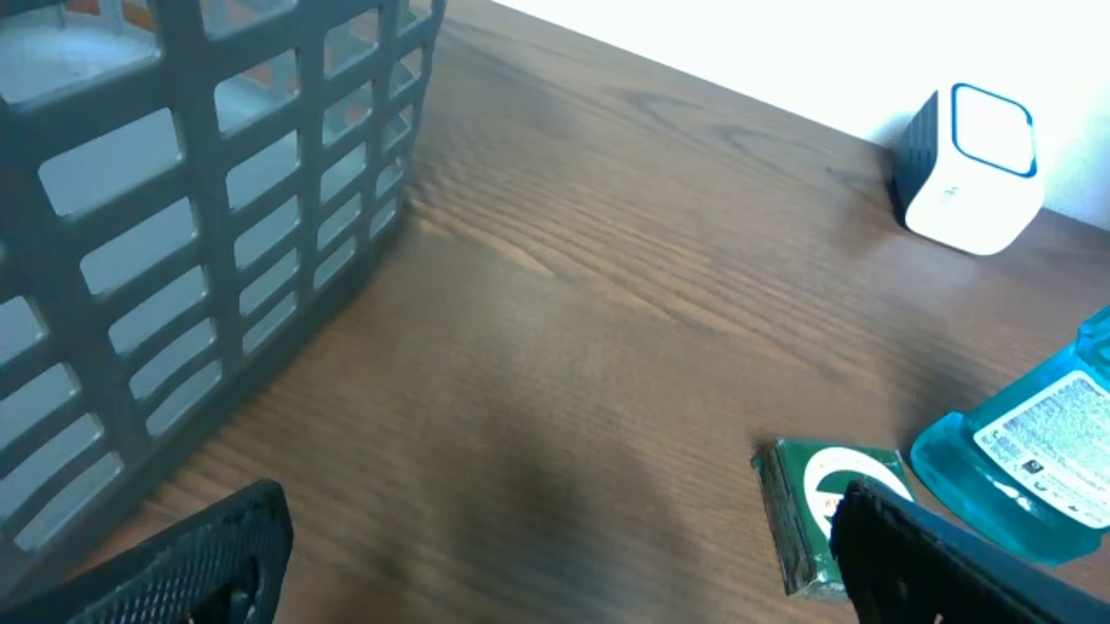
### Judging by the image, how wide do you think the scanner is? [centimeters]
Edge to edge, the scanner spans 12.7 cm.

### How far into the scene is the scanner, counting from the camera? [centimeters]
The estimated depth of the scanner from the camera is 42.4 cm.

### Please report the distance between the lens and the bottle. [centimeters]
The camera sees the bottle at a depth of 23.9 cm.

